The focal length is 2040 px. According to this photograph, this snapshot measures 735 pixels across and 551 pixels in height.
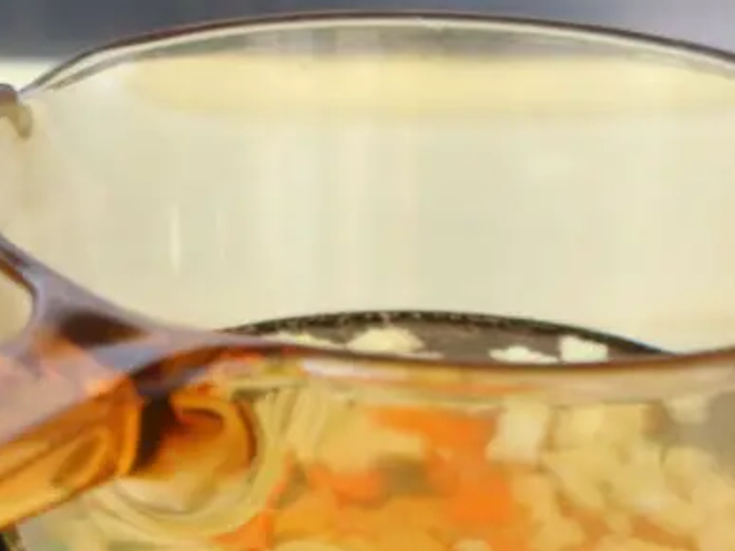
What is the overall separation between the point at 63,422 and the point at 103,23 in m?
0.43

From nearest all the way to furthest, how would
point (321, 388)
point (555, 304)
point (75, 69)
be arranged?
point (321, 388)
point (75, 69)
point (555, 304)

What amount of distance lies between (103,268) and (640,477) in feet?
0.58

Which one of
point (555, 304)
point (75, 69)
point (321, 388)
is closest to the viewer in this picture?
point (321, 388)

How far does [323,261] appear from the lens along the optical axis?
577 millimetres

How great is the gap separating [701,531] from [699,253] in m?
0.16

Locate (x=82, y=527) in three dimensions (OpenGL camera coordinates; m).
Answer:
(-0.05, -0.05, -0.39)

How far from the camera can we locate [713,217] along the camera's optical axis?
0.53 m

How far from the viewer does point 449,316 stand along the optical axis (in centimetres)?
58

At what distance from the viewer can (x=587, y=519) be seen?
0.38 metres

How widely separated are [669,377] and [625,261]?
234 mm

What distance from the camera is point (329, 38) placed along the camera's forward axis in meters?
0.52

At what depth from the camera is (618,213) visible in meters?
0.56

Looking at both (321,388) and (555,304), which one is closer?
(321,388)

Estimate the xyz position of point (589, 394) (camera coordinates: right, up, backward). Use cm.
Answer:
(4, -2, -33)

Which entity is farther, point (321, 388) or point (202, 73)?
point (202, 73)

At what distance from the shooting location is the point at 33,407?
302 mm

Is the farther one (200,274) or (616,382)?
(200,274)

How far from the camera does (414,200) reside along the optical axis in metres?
0.59

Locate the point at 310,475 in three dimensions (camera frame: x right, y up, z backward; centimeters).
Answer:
(-1, -3, -35)

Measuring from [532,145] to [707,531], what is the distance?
191 millimetres

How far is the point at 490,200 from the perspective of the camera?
0.59m

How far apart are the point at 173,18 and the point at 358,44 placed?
21 centimetres
